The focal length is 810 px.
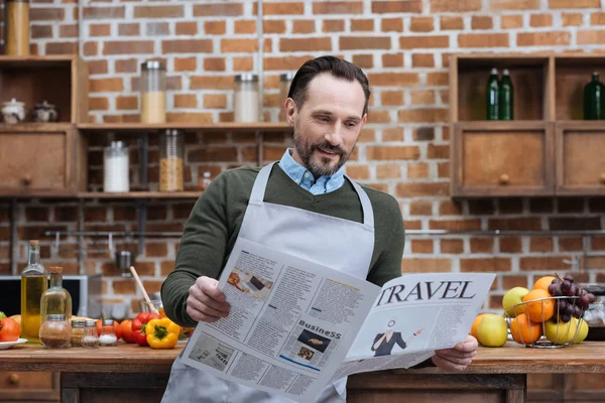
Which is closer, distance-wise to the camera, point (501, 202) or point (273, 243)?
point (273, 243)

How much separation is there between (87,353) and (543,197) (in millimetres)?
2456

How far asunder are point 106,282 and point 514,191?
6.31 feet

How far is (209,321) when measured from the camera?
1515mm

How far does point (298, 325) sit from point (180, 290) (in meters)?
0.29

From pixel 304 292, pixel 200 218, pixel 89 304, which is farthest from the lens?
pixel 89 304

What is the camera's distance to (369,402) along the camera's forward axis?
2.02m

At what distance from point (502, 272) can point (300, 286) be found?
2.51 metres

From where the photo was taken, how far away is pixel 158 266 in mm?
3814

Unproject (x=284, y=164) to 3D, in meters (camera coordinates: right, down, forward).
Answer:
(-0.04, -0.09, 1.97)

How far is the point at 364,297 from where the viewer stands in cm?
146

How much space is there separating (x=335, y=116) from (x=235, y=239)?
0.36 metres

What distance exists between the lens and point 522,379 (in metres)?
1.99

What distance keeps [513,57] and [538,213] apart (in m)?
0.74

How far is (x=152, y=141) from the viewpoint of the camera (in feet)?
12.6

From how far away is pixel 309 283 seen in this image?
4.70 ft

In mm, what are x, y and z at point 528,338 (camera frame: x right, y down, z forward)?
(594, 359, 2119)

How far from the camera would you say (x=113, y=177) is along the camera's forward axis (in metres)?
3.63

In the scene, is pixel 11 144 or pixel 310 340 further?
pixel 11 144

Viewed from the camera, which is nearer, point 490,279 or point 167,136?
point 490,279

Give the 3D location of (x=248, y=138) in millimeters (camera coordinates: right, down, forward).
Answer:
(-255, -298, 3822)

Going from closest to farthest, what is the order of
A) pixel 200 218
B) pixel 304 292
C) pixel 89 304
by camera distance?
pixel 304 292 → pixel 200 218 → pixel 89 304

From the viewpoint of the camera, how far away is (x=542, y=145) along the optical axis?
3541 mm
